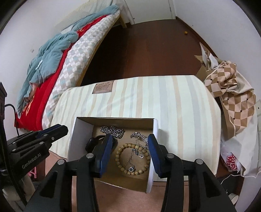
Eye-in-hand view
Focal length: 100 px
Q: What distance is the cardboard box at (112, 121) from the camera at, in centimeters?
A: 20.0
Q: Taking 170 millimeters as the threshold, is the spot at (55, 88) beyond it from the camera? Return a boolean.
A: True
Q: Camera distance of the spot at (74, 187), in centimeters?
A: 21.2
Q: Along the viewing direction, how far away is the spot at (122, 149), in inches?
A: 8.5
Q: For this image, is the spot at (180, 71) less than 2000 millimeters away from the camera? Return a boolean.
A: True
